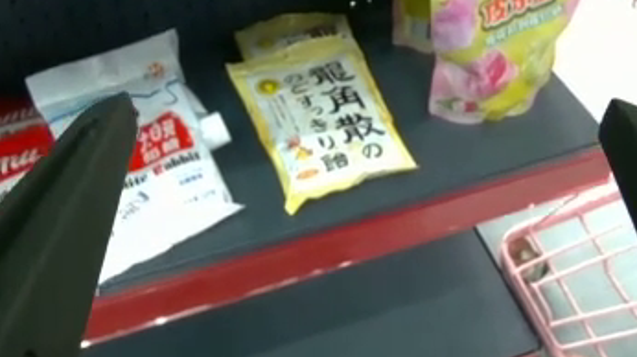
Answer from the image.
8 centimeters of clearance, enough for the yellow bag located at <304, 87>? no
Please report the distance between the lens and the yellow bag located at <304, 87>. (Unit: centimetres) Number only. 61.5
